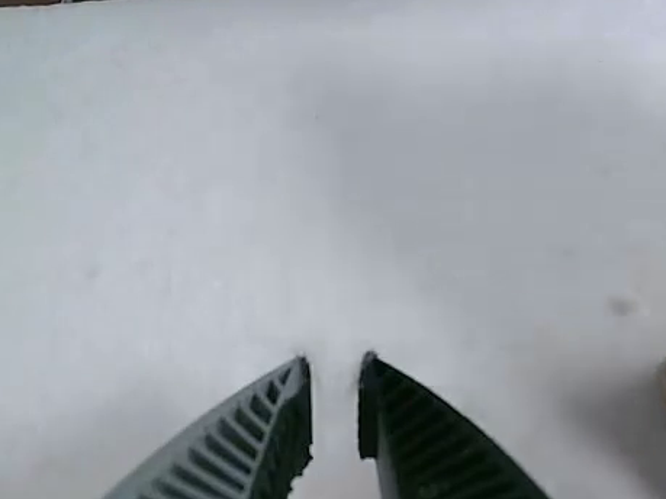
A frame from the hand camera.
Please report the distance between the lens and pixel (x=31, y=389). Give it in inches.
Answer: 8.6 in
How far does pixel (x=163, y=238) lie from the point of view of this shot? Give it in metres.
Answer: 0.251 m
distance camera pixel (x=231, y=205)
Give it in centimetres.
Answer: 25.9 cm
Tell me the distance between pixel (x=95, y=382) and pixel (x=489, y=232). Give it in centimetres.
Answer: 14.9 cm
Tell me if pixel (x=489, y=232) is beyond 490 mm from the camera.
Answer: No
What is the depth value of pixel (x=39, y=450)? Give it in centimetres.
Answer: 20.6 cm
